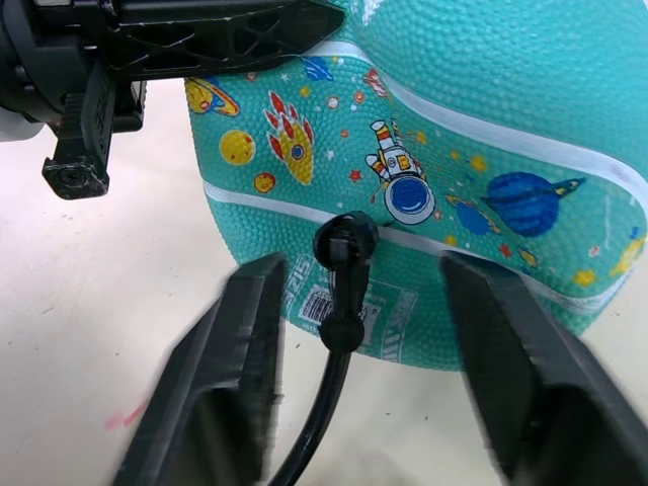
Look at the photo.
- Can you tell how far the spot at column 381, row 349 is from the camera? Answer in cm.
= 13.5
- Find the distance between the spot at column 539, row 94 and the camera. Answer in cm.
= 8.3
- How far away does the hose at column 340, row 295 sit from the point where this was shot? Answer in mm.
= 106
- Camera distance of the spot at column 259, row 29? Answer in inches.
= 4.9
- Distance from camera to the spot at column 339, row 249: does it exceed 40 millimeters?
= yes
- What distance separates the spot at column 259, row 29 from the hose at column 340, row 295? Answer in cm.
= 8.6
